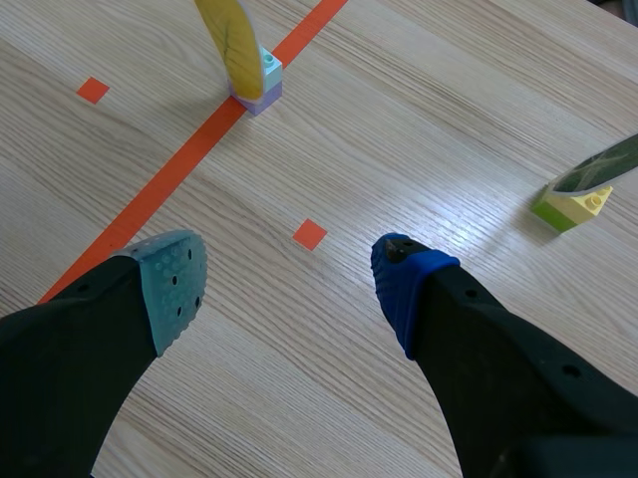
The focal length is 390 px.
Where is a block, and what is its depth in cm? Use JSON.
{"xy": [561, 211], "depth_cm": 32.2}
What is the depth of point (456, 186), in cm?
34.5
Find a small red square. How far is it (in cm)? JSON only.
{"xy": [309, 234], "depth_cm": 31.3}
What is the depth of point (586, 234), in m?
0.348
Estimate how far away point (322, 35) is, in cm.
38.0
